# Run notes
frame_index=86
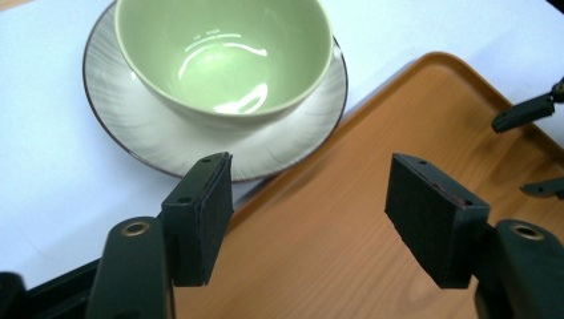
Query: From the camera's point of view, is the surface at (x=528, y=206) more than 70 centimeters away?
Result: no
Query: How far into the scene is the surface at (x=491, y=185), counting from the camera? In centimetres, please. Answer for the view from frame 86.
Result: about 29.2 centimeters
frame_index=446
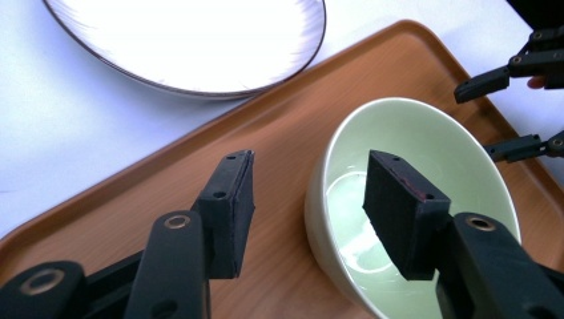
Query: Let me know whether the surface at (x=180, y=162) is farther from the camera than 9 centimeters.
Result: yes
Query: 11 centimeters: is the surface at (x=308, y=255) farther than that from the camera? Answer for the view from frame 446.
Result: yes
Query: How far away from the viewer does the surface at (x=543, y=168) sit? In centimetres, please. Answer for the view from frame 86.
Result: about 30.8 centimeters
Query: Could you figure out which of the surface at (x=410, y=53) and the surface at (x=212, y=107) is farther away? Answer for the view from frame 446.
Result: the surface at (x=410, y=53)
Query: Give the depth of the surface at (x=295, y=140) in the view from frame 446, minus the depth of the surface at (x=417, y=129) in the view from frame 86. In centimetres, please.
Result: -5.3 centimeters
